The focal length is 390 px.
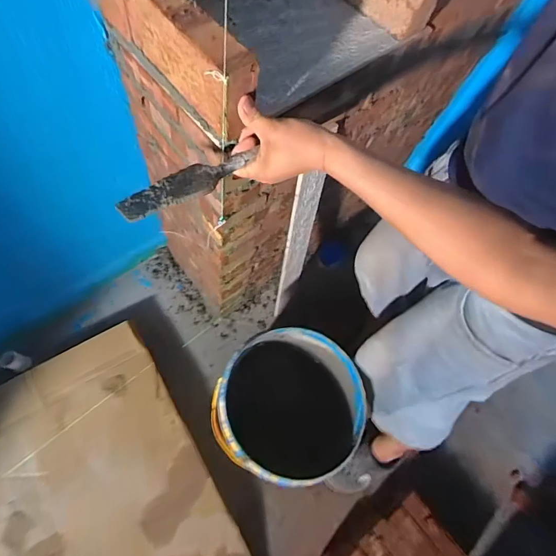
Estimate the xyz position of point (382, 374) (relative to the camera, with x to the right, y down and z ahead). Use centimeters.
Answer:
(20.6, 19.3, 84.6)

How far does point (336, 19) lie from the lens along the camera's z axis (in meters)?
0.62

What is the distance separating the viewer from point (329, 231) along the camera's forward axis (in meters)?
1.29

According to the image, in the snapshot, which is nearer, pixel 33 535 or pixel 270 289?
pixel 33 535

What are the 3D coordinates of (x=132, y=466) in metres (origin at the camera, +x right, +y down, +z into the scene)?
(-0.397, 0.503, 1.073)

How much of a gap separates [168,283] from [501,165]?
109.0cm

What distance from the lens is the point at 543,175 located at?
334 millimetres

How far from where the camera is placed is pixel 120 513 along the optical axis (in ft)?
3.37

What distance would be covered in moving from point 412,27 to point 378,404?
71.8cm

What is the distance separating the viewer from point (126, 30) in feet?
1.63

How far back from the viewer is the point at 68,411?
1047mm

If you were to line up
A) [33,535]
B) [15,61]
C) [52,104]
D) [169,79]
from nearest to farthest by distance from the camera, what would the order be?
1. [169,79]
2. [15,61]
3. [52,104]
4. [33,535]

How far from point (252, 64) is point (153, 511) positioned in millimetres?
1087

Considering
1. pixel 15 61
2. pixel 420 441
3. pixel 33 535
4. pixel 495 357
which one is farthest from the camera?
pixel 33 535

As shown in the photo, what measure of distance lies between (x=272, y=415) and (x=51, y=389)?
2.004ft

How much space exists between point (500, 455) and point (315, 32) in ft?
4.08

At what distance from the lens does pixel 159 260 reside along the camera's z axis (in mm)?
1298

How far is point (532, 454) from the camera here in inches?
49.70

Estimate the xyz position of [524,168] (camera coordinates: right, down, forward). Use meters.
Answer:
(0.207, -0.095, 0.347)

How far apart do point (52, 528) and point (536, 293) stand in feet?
3.85

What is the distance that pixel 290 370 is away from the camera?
1.23 metres

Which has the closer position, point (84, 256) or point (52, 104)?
point (52, 104)
